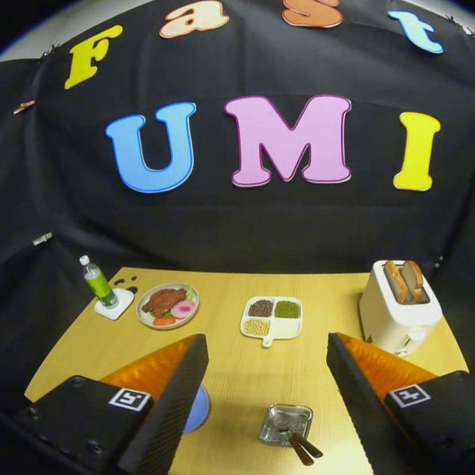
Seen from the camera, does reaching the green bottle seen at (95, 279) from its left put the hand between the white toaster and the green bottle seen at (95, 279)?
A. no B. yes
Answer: A
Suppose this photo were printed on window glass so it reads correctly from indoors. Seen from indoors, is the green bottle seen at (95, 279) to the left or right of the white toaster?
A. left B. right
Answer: A
